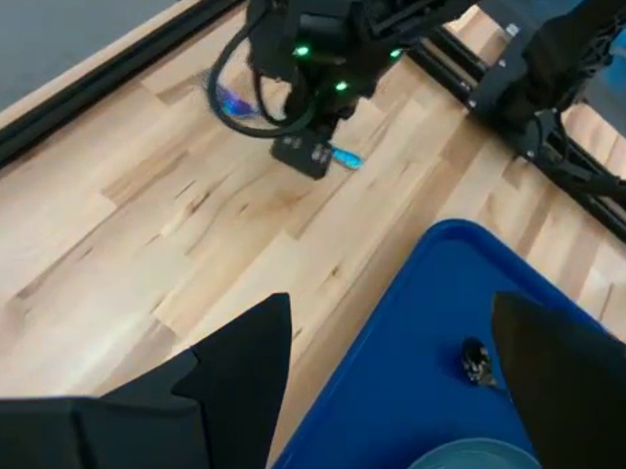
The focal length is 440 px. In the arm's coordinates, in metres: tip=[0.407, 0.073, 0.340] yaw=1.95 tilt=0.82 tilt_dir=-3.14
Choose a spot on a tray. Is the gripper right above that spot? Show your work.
Tray: pixel (457, 299)
Spot straight below the gripper: (229, 391)
Offset right in the picture ≈ 0.250 m
Offset up in the picture ≈ 0.107 m
Picture right, in the arm's axes = (cos(yaw), sin(yaw)) = (cos(1.95), sin(1.95)) = (-0.370, 0.929)
Picture up, in the arm's axes = (-sin(yaw), cos(yaw)) = (-0.929, -0.370)
Move = offset right · picture right + offset up · picture up = 0.250 · (-0.370, 0.929) + 0.107 · (-0.929, -0.370) = (-0.192, 0.193) m
New position = tip + move = (0.407, 0.073) + (-0.192, 0.193) = (0.215, 0.266) m
Length of the move = √((-0.192)² + 0.193²) = 0.272 m
Lined up (within 0.02 m)? 0.272 ≥ 0.02, so no
